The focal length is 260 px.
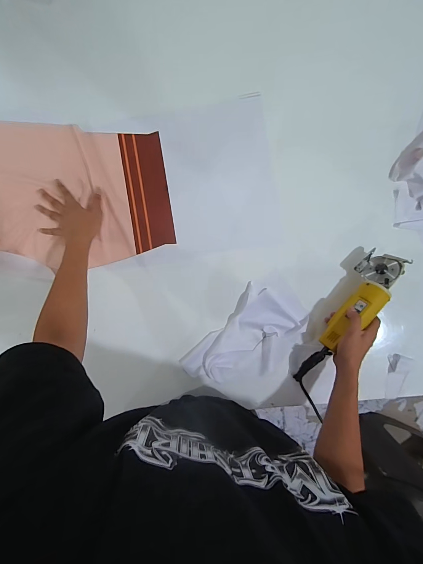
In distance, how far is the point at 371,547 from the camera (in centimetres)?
50.2

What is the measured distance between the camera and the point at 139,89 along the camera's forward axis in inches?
26.66

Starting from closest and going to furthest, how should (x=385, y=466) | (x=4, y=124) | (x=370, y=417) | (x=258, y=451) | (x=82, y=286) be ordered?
(x=258, y=451) < (x=82, y=286) < (x=4, y=124) < (x=385, y=466) < (x=370, y=417)

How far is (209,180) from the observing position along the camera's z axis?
0.64 metres

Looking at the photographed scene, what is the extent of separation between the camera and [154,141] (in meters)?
0.64

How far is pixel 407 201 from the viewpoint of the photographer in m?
0.62

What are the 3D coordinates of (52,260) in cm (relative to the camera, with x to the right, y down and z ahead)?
(-39.1, -5.4, 64.7)

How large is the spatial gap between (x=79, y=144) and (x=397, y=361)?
88.8 centimetres

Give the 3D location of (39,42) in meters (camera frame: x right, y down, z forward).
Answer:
(-0.448, -0.622, 0.686)

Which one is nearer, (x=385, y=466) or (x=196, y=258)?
(x=196, y=258)

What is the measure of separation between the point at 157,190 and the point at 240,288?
310 millimetres

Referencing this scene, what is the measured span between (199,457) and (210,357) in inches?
13.48

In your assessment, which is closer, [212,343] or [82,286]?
[82,286]

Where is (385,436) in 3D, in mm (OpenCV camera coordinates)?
(797, 707, 1208)

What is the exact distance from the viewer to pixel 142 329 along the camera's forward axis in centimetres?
64.4

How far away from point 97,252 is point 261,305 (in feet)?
1.32

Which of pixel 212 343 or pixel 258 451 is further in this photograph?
pixel 212 343

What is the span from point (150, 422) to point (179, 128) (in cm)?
61.6

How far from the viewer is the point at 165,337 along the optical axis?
64.1 cm

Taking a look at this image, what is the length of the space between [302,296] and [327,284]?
0.209 ft

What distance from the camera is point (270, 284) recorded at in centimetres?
62.5

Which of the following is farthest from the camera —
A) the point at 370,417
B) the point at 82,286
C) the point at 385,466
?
the point at 370,417

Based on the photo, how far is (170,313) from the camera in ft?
2.11
